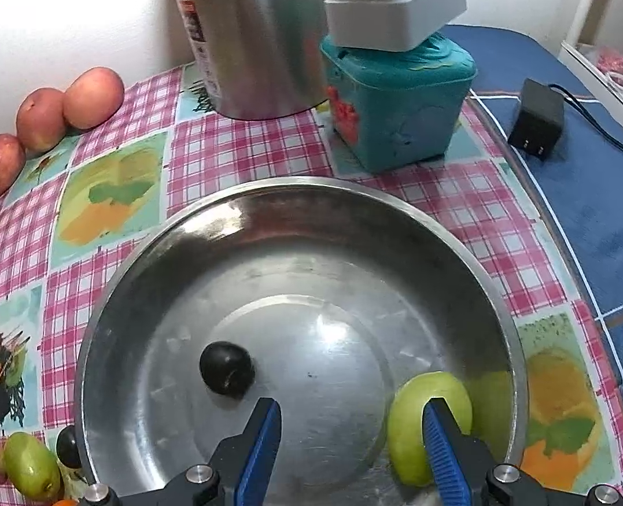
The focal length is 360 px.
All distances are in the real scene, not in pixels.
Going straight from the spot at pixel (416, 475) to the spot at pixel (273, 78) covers 28 cm.
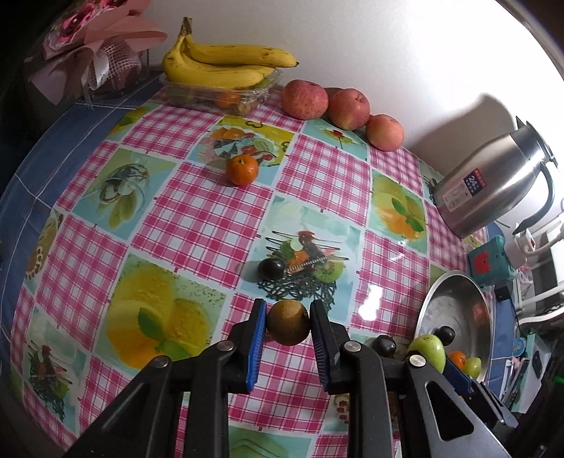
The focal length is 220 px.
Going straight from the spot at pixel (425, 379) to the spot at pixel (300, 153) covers 29 cm.
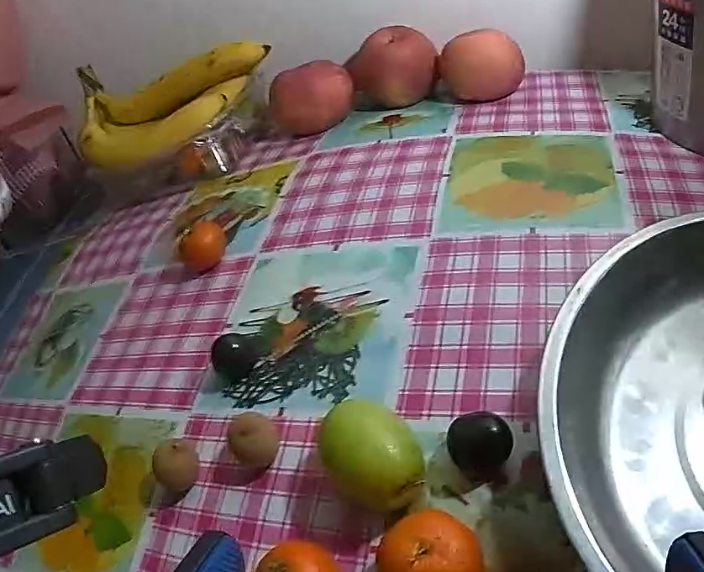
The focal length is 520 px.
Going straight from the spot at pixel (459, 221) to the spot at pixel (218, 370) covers 17 cm.
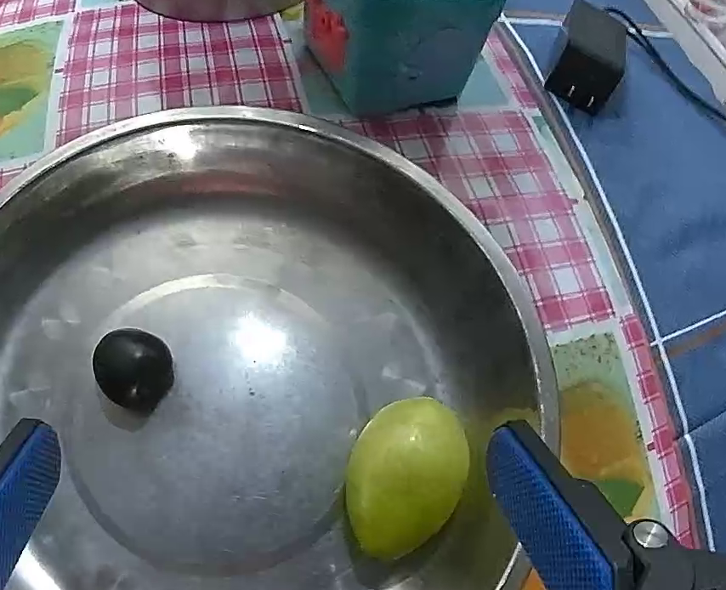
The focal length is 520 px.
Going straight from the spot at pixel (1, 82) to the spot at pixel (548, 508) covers 31 cm.
